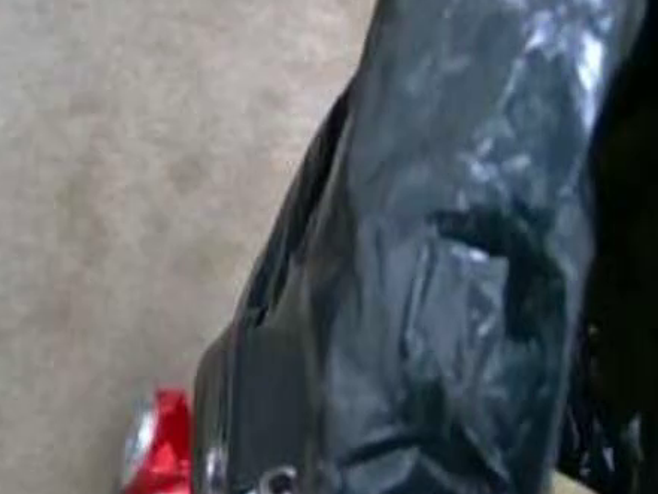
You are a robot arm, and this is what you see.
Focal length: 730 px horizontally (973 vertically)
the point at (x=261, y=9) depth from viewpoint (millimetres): 700
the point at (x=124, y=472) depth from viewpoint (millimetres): 486
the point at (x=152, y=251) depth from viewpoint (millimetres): 574
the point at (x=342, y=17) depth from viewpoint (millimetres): 737
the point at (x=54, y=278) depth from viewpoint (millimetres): 535
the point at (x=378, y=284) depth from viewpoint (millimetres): 73
